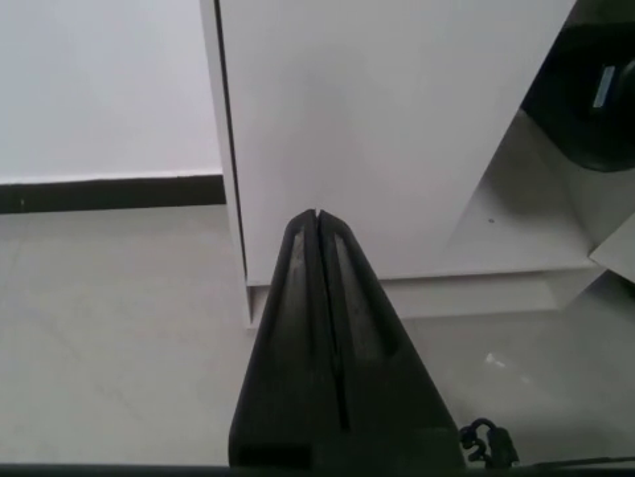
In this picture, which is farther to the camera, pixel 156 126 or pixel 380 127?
pixel 156 126

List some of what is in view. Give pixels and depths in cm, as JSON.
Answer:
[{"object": "tiled floor", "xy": [33, 330], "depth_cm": 52.4}]

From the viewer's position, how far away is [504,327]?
602 mm

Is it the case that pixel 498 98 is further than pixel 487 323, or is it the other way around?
pixel 487 323

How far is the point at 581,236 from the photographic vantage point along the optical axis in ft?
1.727

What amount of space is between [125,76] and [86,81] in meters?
0.047

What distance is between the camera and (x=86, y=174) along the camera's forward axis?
1.908 ft

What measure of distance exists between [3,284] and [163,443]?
1.040ft

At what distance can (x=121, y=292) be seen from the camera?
1.856 feet

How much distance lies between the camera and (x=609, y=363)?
589 millimetres

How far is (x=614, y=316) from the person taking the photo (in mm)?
630

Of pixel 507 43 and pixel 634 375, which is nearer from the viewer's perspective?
pixel 507 43

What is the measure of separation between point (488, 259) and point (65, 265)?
55.2cm

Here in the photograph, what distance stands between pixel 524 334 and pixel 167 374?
0.470m

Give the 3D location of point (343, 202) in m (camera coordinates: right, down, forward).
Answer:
(0.021, -0.031, 0.377)

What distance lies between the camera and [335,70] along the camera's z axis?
0.908 feet

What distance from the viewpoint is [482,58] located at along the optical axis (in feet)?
0.941

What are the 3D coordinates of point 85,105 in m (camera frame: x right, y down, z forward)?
(-0.285, -0.163, 0.507)
